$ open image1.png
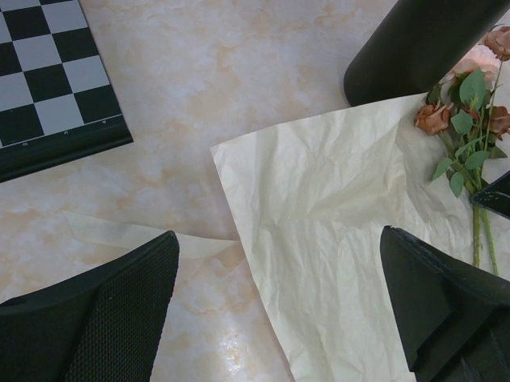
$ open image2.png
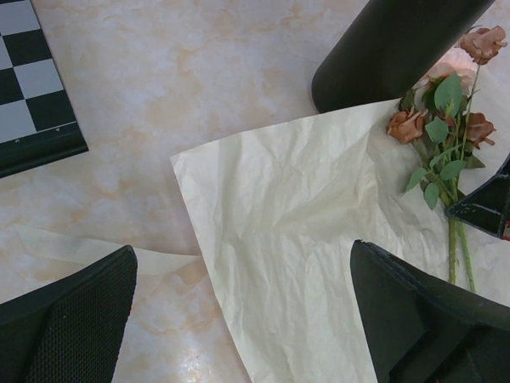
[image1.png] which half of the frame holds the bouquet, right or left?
Right
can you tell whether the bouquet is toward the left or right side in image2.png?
Right
